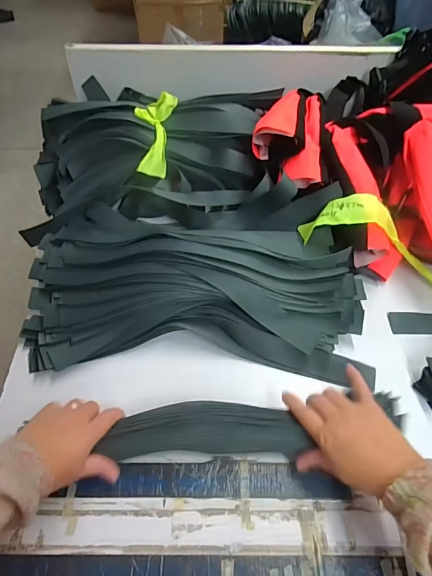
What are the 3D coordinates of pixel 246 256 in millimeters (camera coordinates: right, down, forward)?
(48, -48, 614)

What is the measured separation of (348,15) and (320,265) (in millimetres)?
1575

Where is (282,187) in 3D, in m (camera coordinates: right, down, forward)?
(0.106, -0.161, 0.641)

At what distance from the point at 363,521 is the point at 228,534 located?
15.6cm

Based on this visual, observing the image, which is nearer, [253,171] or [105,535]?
[105,535]

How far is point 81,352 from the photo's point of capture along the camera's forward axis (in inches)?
22.13

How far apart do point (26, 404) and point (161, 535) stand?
242mm

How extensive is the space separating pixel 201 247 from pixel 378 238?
26.7 centimetres

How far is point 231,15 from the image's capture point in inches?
90.76

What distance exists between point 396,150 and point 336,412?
45.1 centimetres

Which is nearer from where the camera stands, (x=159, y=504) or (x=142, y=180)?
(x=159, y=504)

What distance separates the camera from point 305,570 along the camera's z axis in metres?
0.429

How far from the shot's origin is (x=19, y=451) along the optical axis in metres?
0.388

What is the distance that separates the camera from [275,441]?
463 mm

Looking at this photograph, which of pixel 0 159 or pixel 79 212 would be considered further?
pixel 0 159

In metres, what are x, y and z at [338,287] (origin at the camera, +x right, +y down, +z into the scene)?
(0.180, 0.000, 0.590)

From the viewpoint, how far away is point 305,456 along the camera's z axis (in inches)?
18.54

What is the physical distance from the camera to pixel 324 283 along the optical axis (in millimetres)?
593

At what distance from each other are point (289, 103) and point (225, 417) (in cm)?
56.4

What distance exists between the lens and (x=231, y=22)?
231.4cm

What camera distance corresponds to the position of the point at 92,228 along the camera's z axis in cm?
67.9

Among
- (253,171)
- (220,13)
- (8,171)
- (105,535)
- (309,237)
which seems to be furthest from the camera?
(220,13)

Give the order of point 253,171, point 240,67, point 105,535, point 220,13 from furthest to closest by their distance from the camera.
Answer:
point 220,13, point 240,67, point 253,171, point 105,535
